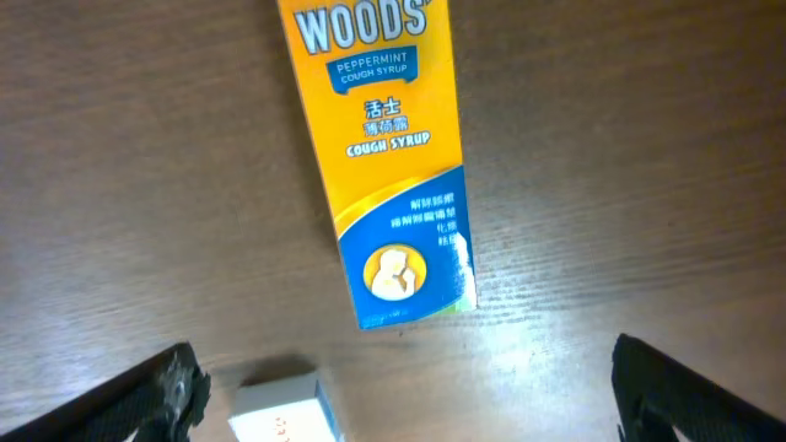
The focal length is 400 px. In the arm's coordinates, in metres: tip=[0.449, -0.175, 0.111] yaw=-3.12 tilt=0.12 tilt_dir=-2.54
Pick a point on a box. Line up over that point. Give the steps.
Box: pixel (370, 44)
Where the gripper would land: (372, 239)
Offset right in the image: about 0.000 m
Offset up in the image: about 0.074 m
Image right, in the arm's axes = (cos(yaw), sin(yaw)) = (cos(-3.12), sin(-3.12)) = (-1.000, -0.022)
Image up, in the arm's axes = (-sin(yaw), cos(yaw)) = (0.022, -1.000)
Move = offset right * image right + offset up * image up = 0.000 * (-1.000, -0.022) + 0.074 * (0.022, -1.000) = (0.002, -0.074) m
New position = tip + move = (0.449, -0.175) + (0.002, -0.074) = (0.451, -0.249) m
Distance to move = sqrt(0.002^2 + (-0.074)^2) = 0.074 m
Lined up before moving (within 0.02 m)? 0.074 >= 0.02, so no
